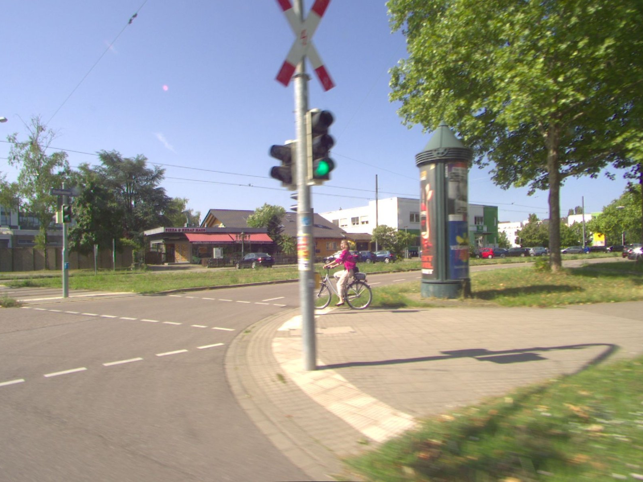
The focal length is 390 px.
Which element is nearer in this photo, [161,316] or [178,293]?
[161,316]

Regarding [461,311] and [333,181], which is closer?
[333,181]

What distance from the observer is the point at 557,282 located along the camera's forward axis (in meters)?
15.2

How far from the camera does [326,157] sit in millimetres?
4851

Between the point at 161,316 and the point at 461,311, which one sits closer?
the point at 161,316

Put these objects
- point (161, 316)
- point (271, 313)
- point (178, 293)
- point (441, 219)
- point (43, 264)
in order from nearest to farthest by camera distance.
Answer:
point (161, 316) < point (271, 313) < point (441, 219) < point (178, 293) < point (43, 264)

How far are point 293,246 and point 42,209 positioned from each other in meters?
24.8

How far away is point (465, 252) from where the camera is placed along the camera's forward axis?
1193 cm

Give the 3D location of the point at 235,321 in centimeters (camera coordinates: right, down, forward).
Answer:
(-198, 178, 904)

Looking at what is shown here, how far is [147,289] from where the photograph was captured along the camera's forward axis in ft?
47.8

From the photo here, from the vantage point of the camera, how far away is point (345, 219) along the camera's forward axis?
73.3 meters

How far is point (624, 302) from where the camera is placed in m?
11.4

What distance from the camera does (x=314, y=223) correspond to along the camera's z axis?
5.12 meters

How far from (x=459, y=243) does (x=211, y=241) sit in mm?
33994

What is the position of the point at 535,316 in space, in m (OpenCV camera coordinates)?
(5.07, 1.72, 9.35)

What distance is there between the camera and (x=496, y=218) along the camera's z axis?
79448 mm

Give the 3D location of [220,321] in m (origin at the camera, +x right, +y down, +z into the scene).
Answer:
(-2.29, 1.76, 8.89)

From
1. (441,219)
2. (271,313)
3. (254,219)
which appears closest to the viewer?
(271,313)

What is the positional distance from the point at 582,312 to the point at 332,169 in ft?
28.4

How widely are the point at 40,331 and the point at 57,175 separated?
122 feet

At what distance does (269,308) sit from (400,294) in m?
4.83

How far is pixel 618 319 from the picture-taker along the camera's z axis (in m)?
8.83

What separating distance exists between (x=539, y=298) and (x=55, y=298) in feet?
49.0
